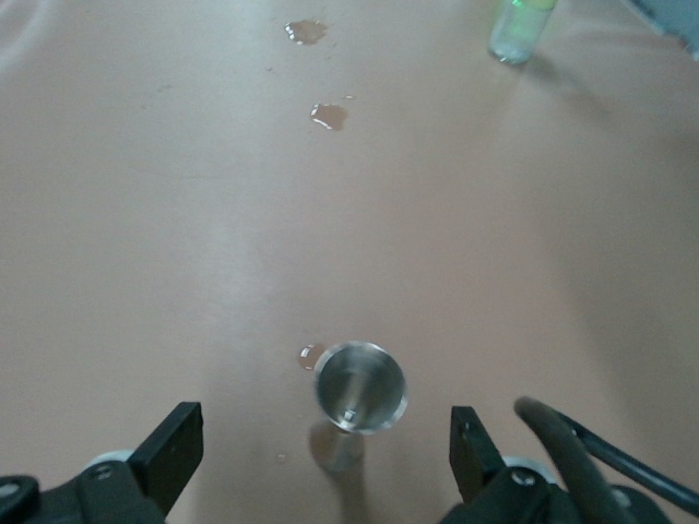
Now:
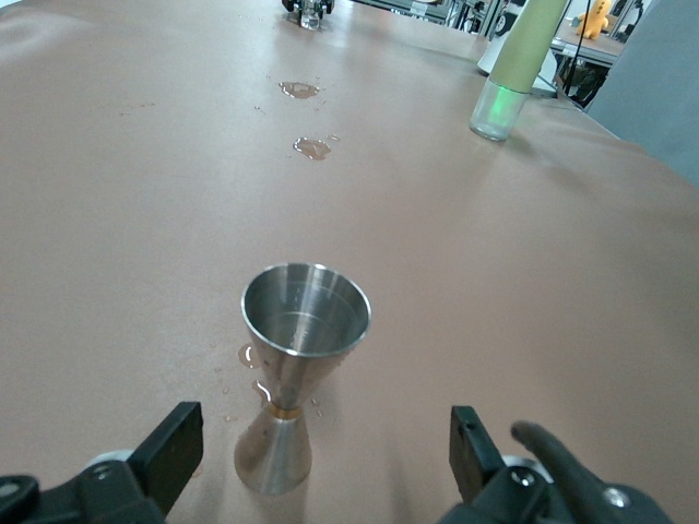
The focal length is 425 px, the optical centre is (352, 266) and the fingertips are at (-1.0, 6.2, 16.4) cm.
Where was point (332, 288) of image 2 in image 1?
[375, 357]
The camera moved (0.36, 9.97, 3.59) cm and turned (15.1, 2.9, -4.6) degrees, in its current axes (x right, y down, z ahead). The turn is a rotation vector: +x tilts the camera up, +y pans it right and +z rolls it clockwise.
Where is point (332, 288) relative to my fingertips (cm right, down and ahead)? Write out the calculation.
In image 1: (375, 357)
Lens distortion: small
With the camera's turn undone = (375, 357) rotated by (-15.1, -2.9, 4.6) degrees = (342, 485)
Disparity in y = 485 - 288 = 197 px
Pixels from centre = 485 - 266 = 219 px
Depth = (focal length * move down - pixels from centre * move ahead) / disparity = (425 * 9.97 - 219 * 3.59) / 197 = (4237.25 - 786.21) / 197 = 3451.04 / 197 = 17.5 cm
Right of the camera = (x - centre x) * depth / focal length = (332 - 352) * 17.5 / 425 = -0.8 cm
Down from the camera = (y - centre y) * depth / focal length = (288 - 266) * 17.5 / 425 = 0.9 cm
Offset = (right, down, depth) - fingertips = (-0.8, 0.9, 17.5) - (-1.0, 6.2, 16.4) = (0.2, -5.3, 1.1) cm
Between the fingers? no
